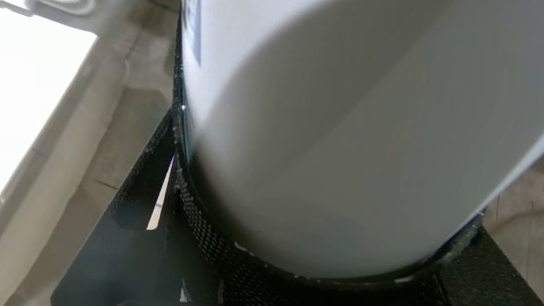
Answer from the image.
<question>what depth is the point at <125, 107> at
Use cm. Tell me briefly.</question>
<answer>Roughly 72.9 centimeters from the viewpoint.</answer>
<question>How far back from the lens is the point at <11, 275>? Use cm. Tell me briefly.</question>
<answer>That's 52.5 centimeters.</answer>
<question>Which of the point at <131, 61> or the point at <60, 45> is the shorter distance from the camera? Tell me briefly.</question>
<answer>The point at <60, 45> is closer.</answer>
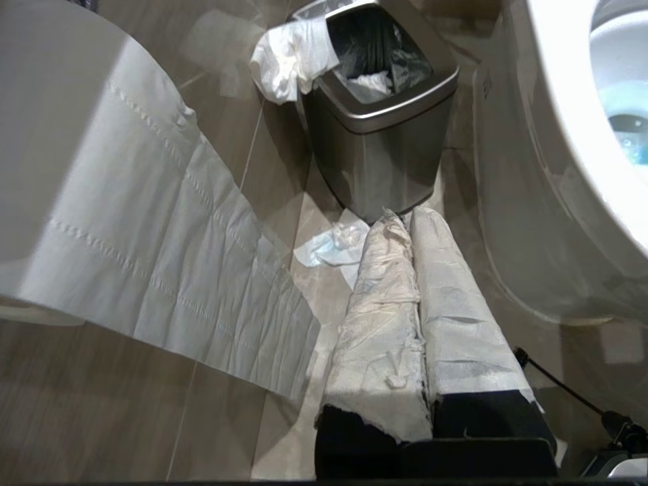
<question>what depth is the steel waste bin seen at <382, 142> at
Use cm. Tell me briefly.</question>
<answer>Roughly 58.9 centimeters from the viewpoint.</answer>
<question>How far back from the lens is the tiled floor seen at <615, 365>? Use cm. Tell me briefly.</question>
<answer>That's 67.0 centimeters.</answer>
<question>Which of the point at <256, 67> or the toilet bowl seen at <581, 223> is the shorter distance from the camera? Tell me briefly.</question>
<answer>The toilet bowl seen at <581, 223> is closer.</answer>
